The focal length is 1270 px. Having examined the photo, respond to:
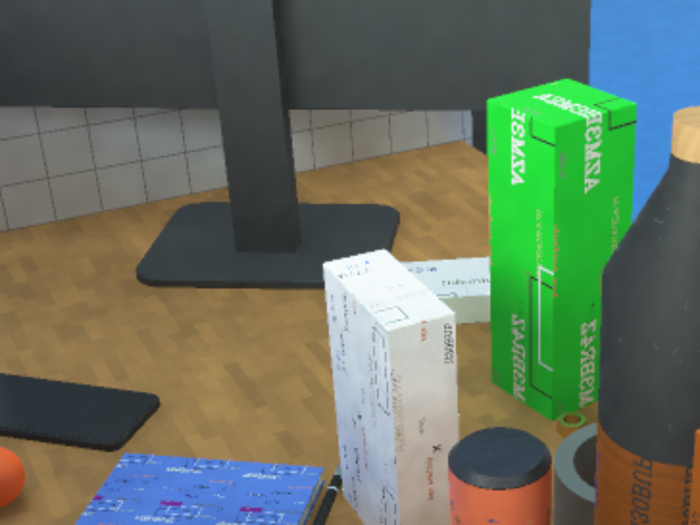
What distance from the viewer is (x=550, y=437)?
880 mm

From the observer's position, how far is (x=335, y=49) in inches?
43.30

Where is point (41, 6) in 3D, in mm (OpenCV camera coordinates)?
(-257, -215, 1127)

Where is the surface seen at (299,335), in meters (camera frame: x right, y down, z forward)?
(-0.041, 0.059, 1.041)

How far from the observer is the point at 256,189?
1.140 m

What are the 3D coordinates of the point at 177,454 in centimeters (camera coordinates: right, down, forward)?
(-11.9, 13.4, 89.7)

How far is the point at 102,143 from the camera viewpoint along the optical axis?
127.1cm

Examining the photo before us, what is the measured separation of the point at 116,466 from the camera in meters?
0.869

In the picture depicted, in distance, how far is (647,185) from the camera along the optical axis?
2.891 metres

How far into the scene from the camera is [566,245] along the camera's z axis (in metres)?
0.844

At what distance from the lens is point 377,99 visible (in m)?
1.113

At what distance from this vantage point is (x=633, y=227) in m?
0.573
